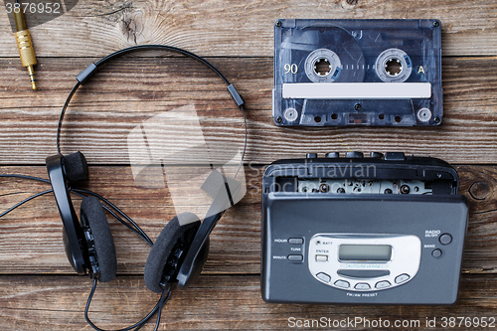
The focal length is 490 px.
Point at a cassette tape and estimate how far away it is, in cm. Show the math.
Pixel: (358, 73)
Opposite edges: (274, 73), (439, 73)
Size in pixels = 439 - 274 = 165 px
Real size ≈ 10.7 cm
Depth = focal length × real size / size in pixels = 490 × 10.7 / 165 = 31.8 cm
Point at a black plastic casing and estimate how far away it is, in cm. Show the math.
Pixel: (363, 221)
Opposite edges: (263, 233), (466, 225)
Size in pixels = √((466 - 263)² + (233 - 225)²) = 203 px
Real size ≈ 10.9 cm
Depth = focal length × real size / size in pixels = 490 × 10.9 / 203 = 26.3 cm
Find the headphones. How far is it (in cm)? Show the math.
Pixel: (93, 224)
Opposite edges: (101, 59), (157, 323)
Size in pixels = √((157 - 101)² + (323 - 59)²) = 270 px
Real size ≈ 15.1 cm
Depth = focal length × real size / size in pixels = 490 × 15.1 / 270 = 27.4 cm
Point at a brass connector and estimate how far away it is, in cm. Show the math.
Pixel: (25, 47)
Opposite edges: (19, 11), (35, 88)
Size in pixels = √((35 - 19)² + (88 - 11)²) = 79 px
Real size ≈ 5.0 cm
Depth = focal length × real size / size in pixels = 490 × 5.0 / 79 = 31.0 cm
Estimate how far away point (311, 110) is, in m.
0.316
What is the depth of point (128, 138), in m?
0.316
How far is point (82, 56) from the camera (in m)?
0.319
